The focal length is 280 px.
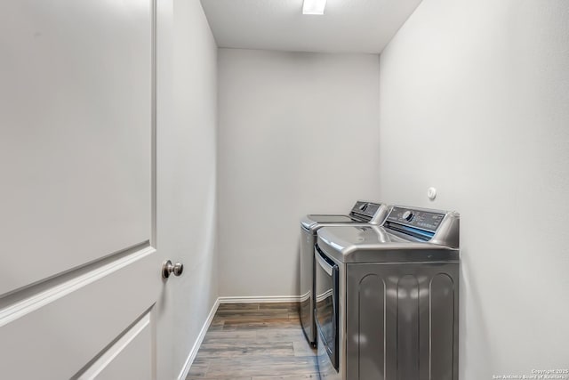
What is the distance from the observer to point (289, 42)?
254cm

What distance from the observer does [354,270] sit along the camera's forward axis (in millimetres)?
1313

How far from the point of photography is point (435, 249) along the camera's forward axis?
1.38 meters

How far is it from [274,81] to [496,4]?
1.84m

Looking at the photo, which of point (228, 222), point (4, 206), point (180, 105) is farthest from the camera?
point (228, 222)

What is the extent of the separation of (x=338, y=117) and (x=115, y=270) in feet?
8.24

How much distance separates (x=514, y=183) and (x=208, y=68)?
2.20 m

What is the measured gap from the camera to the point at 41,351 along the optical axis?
414 millimetres

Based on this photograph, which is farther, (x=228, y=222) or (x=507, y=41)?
(x=228, y=222)

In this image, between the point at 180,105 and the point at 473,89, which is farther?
the point at 180,105

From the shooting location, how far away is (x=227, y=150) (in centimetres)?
271

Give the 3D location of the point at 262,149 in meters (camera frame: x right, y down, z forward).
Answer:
(-0.21, -0.39, 2.73)

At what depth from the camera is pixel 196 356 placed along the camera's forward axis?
1.89 meters

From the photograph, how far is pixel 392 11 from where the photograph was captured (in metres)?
2.07

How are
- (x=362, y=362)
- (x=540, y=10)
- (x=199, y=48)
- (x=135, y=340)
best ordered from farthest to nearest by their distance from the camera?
(x=199, y=48) > (x=362, y=362) > (x=540, y=10) > (x=135, y=340)

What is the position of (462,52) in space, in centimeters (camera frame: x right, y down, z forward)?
(92, -71, 144)

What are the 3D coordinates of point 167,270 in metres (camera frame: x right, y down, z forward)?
(-0.36, 0.25, 0.86)

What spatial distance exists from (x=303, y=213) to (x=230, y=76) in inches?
59.2

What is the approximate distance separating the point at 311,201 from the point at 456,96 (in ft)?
5.09

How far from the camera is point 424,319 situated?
1.35 metres

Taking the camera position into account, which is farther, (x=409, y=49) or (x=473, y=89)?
(x=409, y=49)

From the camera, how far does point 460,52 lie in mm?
1452

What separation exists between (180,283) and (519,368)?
1627 mm
